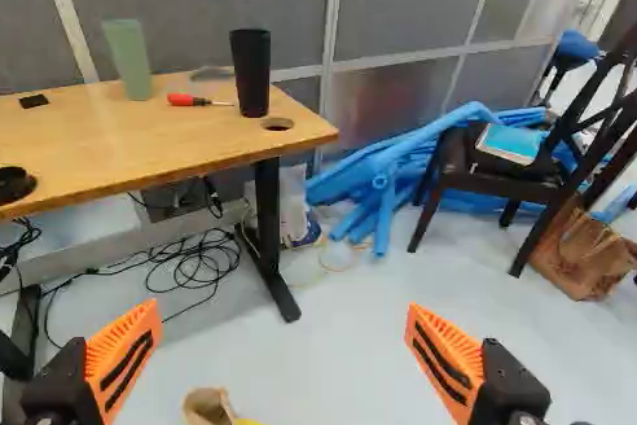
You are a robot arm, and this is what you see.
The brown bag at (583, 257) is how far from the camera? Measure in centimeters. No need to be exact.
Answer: Approximately 116cm.
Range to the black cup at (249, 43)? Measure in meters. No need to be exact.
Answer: It's 0.64m away.
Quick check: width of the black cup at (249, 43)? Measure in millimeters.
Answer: Something like 71mm.
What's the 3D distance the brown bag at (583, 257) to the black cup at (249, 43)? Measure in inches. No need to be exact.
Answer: It comes to 55in.
